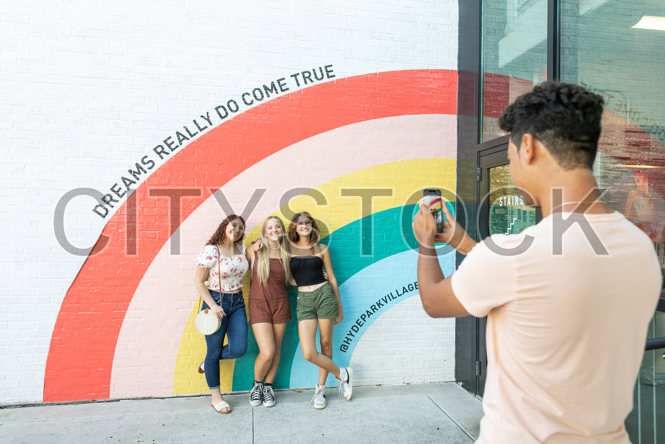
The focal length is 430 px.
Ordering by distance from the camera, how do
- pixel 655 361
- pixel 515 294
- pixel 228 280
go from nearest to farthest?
pixel 515 294 → pixel 655 361 → pixel 228 280

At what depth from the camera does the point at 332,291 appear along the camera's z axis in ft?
13.0

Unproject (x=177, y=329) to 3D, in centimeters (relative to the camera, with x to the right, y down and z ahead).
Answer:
(-142, 99, 398)

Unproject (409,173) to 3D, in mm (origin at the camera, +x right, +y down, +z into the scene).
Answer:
(782, -491, 4402)

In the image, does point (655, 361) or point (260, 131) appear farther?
point (260, 131)

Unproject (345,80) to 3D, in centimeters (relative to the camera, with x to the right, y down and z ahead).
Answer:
(13, -141, 428)

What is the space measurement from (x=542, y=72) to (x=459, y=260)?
6.31ft

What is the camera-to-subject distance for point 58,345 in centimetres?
380

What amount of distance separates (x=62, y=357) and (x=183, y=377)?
3.44 feet

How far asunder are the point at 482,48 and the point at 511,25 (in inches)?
14.4

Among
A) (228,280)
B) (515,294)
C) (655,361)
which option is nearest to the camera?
(515,294)

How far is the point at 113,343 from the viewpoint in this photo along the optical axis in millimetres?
3885

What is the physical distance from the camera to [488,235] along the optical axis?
399 centimetres

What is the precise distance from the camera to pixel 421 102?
443 cm

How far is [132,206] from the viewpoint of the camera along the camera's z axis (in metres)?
3.93

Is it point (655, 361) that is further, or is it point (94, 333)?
point (94, 333)

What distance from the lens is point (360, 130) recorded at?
4316mm

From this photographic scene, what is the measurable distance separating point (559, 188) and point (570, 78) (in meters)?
2.59

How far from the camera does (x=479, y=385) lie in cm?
405

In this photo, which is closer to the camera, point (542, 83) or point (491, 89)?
point (542, 83)

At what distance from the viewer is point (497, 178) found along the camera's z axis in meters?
3.90

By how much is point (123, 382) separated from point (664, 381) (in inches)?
161

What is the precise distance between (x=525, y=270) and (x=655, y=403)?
232 cm
